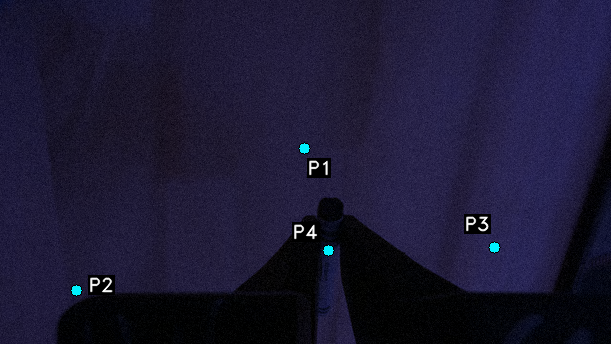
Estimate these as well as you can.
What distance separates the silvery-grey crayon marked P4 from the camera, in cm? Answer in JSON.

{"value_cm": 9.8}

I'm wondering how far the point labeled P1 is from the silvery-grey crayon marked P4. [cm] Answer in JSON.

{"value_cm": 11.2}

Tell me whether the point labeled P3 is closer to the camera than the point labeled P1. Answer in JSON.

{"value": false}

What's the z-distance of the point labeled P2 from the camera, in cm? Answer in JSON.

{"value_cm": 16.7}

